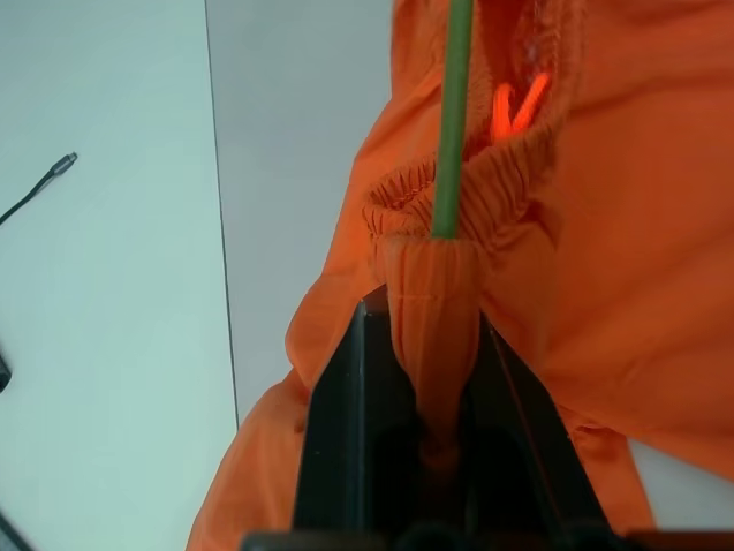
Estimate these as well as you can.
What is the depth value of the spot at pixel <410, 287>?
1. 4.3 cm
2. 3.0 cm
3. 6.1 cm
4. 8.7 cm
3
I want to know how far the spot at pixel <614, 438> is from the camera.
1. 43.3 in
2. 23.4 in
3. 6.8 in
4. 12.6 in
3
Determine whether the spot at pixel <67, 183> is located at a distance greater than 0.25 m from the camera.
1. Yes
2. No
1
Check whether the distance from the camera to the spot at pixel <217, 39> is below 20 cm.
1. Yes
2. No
2
